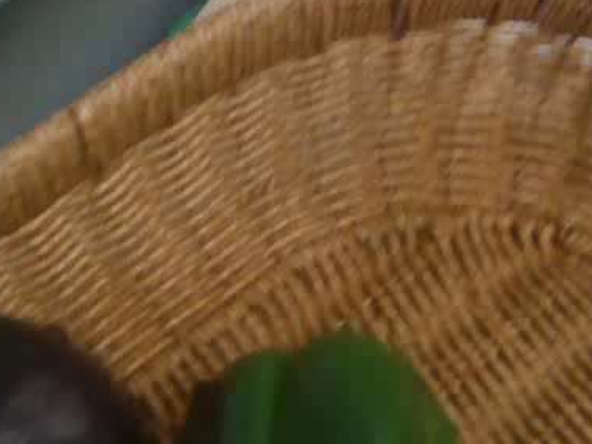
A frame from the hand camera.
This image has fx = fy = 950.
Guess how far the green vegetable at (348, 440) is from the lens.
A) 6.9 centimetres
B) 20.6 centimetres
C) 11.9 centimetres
B
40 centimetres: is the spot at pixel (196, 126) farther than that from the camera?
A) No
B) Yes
A
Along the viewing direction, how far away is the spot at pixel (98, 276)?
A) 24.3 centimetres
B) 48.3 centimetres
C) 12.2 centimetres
A
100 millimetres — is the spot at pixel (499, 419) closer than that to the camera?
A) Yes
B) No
B
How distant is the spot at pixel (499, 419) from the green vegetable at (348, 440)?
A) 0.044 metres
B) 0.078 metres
B
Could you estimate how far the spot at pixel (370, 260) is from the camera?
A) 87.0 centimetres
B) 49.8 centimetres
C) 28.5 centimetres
C
